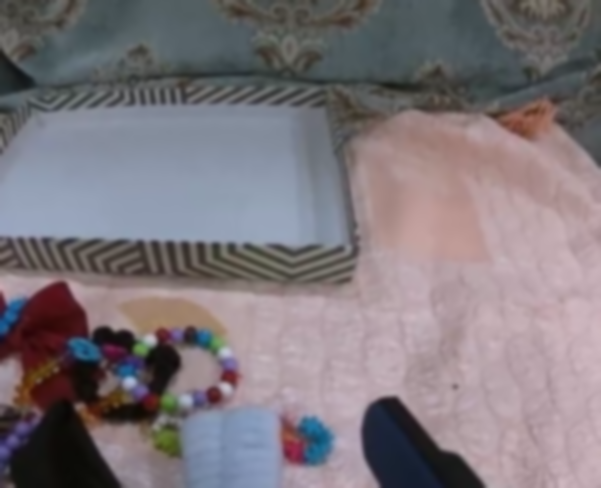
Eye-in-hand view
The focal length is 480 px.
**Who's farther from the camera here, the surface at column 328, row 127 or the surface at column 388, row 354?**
the surface at column 328, row 127

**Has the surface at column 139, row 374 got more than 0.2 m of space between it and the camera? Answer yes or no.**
yes

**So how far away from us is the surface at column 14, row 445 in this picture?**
about 0.198 m

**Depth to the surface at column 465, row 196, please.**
about 0.428 m

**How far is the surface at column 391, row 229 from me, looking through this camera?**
about 0.384 m

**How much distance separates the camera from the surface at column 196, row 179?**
about 0.410 m

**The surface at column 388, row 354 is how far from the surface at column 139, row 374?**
about 0.155 m

